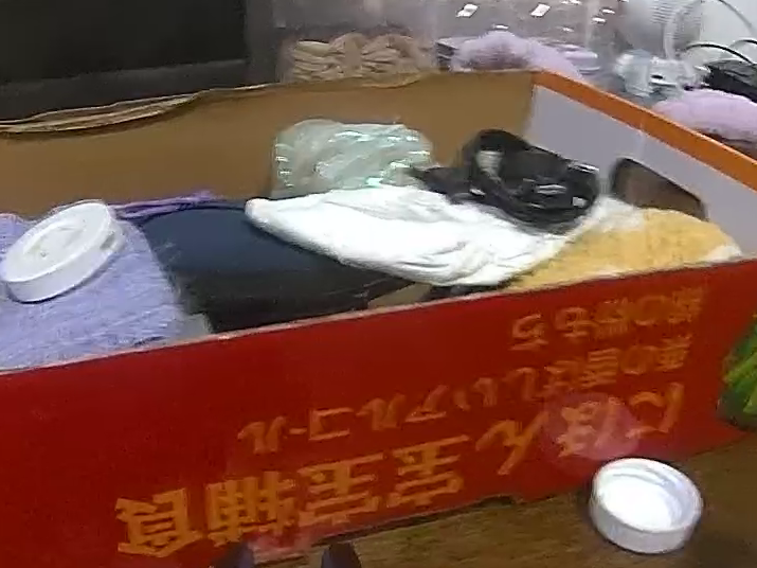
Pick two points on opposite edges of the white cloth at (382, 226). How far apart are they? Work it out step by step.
Physical size: about 8.4 cm
Endpoints: (274, 199), (539, 266)
Size in the image = sqrt((539 - 274)^2 + (266 - 199)^2) = 273 px
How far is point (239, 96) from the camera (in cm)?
34.7
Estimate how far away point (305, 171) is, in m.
0.33
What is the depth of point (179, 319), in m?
0.19
